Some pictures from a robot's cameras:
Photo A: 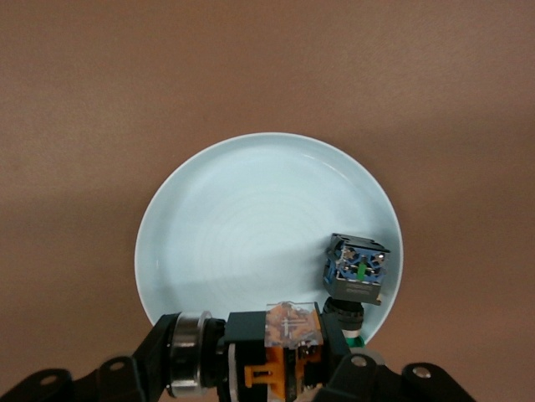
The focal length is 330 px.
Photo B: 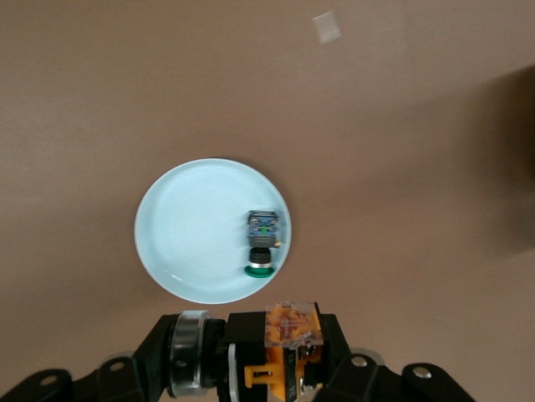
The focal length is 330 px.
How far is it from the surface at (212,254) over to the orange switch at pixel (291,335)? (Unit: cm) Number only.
29.7
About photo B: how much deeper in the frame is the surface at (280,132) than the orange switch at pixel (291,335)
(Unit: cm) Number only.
26.2
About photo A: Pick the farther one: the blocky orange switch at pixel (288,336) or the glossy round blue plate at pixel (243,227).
glossy round blue plate
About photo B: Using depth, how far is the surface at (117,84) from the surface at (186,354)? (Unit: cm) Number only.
32.7
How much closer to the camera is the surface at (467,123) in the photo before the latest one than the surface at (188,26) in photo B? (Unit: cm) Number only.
12.0
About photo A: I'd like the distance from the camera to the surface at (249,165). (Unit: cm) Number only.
22.4
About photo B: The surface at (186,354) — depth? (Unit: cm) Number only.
12.9
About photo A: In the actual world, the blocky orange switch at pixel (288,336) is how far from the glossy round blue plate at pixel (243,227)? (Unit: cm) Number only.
11.4
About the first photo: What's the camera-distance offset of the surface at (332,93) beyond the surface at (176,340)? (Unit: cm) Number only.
8.8
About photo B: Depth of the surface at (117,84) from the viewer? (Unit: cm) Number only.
35.5
